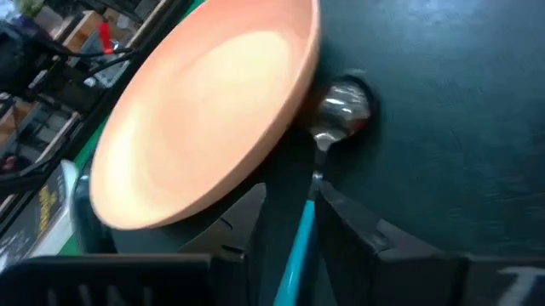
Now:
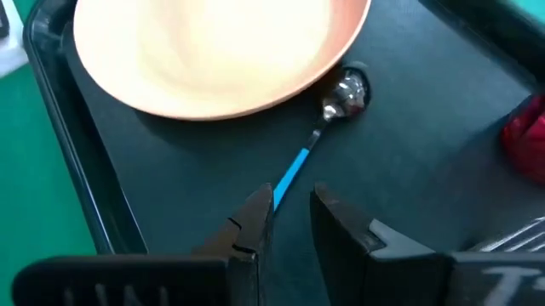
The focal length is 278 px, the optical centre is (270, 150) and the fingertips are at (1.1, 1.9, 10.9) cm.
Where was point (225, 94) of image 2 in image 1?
[212, 172]
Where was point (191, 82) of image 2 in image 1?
[185, 177]
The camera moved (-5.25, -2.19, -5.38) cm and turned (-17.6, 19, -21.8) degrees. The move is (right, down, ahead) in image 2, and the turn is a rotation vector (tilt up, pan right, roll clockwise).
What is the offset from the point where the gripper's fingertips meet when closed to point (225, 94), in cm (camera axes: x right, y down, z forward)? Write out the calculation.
Match in image 1: (212, 172)
Lens distortion: small
Without the rotation = (212, 172) rotated by (17.6, -19, 21.8) degrees = (114, 36)
Disparity in x = 114 - 225 = -111 px
Pixels from centre = 114 - 270 = -156 px
Depth = (focal length * move right - pixels from centre * move ahead) / disparity = (278 * (-5.25) - (-156) * (-5.38)) / (-111) = (-1459.5 - 839.28) / (-111) = -2298.78 / (-111) = 20.7 cm
Right of the camera = (x - centre x) * depth / focal length = (225 - 270) * 20.7 / 278 = -3.4 cm
Down from the camera = (y - centre y) * depth / focal length = (94 - 150) * 20.7 / 278 = -4.2 cm
From the fingertips = (right, down, depth) - fingertips = (-3.4, -4.2, 20.7) - (1.1, 1.9, 10.9) = (-4.5, -6.1, 9.8) cm
Between the fingers? no
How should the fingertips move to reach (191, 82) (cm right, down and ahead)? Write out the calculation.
Match in image 1: (185, 177)
Lens distortion: small
Without the rotation = (185, 177) rotated by (17.6, -19, 21.8) degrees = (77, 27)
Disparity in x = 77 - 191 = -114 px
Pixels from centre = 77 - 270 = -193 px
Depth = (focal length * move right - pixels from centre * move ahead) / disparity = (278 * (-5.25) - (-193) * (-5.38)) / (-114) = (-1459.5 - 1038.34) / (-114) = -2497.84 / (-114) = 21.9 cm
Right of the camera: about -6.3 cm
Down from the camera: about -5.5 cm
From the fingertips = (right, down, depth) - fingertips = (-6.3, -5.5, 21.9) - (1.1, 1.9, 10.9) = (-7.4, -7.4, 11.0) cm
Between the fingers? no
